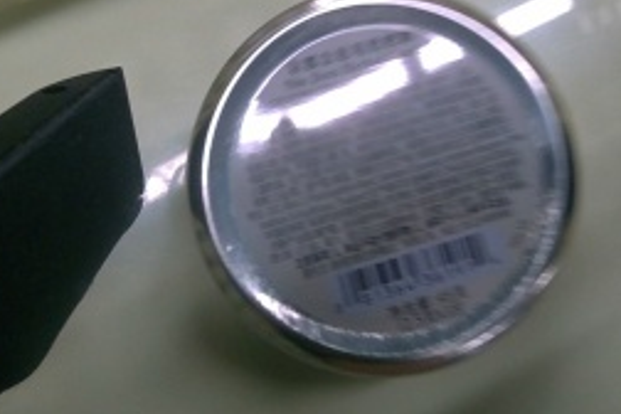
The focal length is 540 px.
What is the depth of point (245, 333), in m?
0.107
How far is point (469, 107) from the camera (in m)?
0.092
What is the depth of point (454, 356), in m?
0.085
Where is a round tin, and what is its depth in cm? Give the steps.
Position in the image: (380, 178)
Edge pixels: (190, 181), (570, 181)
Apparent span = 570 - 190 = 380 px
Actual span ≈ 6.4 cm
Distance = focal length * actual span / apparent span = 540 * 6.4 / 380 = 9.1 cm
